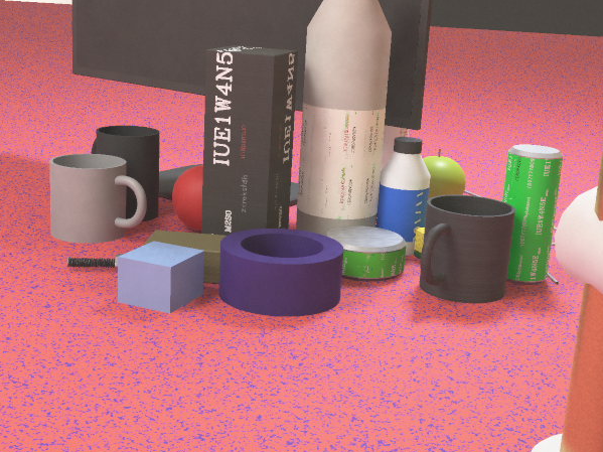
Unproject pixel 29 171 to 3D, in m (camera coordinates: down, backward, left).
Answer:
(-0.074, -1.302, 0.372)

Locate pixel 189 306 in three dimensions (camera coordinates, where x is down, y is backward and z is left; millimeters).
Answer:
(71, -833, 98)

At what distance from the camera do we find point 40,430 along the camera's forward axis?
0.60m

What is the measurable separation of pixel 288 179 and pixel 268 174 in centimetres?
6.5

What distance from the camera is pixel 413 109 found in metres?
1.06

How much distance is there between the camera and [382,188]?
1017 mm

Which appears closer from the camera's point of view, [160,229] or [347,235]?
[347,235]

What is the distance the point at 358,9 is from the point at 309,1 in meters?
0.18

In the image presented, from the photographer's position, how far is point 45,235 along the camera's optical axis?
101.8cm

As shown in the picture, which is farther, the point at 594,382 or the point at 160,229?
the point at 160,229

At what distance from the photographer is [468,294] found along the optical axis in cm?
88.0

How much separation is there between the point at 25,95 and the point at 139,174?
1005 mm

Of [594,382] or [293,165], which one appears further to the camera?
[293,165]

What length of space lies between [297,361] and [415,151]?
0.35 metres

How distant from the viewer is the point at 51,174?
996mm

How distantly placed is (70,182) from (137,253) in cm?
18.6

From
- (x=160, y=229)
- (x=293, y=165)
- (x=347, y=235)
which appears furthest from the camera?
(x=293, y=165)

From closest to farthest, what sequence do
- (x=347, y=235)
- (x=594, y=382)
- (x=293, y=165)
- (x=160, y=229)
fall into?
(x=594, y=382) < (x=347, y=235) < (x=160, y=229) < (x=293, y=165)

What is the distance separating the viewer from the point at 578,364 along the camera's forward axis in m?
0.51

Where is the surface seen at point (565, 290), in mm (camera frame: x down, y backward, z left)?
(64, -935, -262)

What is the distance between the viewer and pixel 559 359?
30.01 inches

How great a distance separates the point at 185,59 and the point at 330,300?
0.52 metres

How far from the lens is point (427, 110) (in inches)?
82.89
